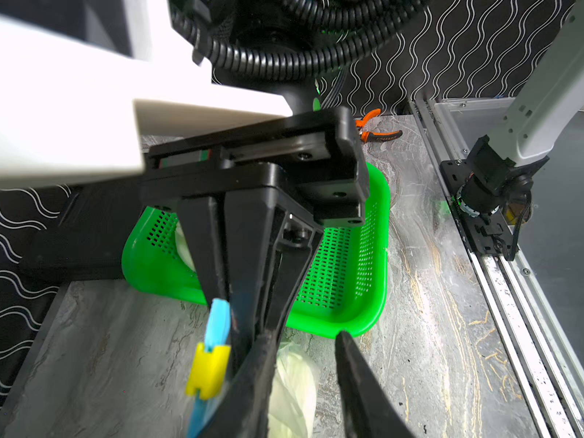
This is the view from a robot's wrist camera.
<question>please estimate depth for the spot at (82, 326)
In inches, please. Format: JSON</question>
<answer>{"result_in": 16.7}</answer>
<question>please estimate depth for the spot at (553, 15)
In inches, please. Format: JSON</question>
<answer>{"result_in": 17.8}</answer>
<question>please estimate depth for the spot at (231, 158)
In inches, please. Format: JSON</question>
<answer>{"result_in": 4.3}</answer>
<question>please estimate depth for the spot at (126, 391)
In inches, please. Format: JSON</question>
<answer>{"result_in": 14.7}</answer>
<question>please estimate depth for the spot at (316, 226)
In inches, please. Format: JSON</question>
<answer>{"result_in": 5.3}</answer>
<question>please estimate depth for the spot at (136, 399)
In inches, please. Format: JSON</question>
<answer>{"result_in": 14.5}</answer>
